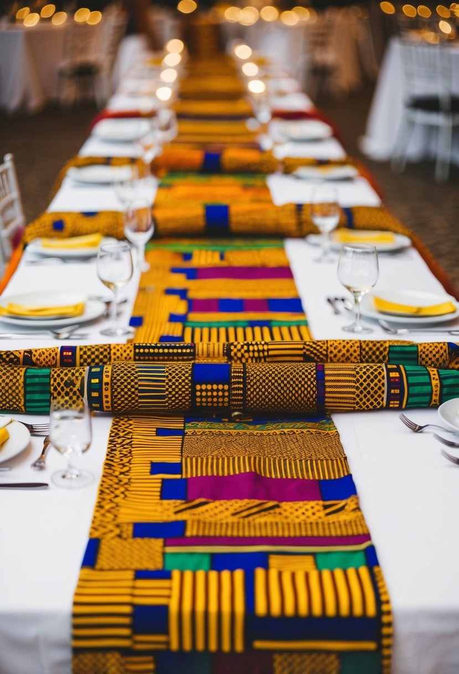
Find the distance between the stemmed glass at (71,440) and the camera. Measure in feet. About 6.3 ft.
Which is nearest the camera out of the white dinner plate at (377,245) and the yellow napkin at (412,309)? The yellow napkin.
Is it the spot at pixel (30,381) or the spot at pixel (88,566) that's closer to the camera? The spot at pixel (88,566).
